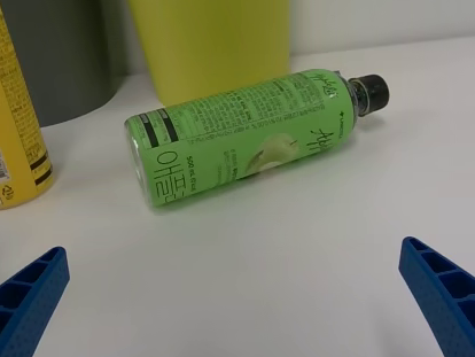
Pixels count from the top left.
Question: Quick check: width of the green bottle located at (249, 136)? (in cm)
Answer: around 6.1 cm

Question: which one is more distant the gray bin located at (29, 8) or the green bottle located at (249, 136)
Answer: the gray bin

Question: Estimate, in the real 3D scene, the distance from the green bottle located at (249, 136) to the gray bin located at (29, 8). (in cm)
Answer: around 28.0 cm

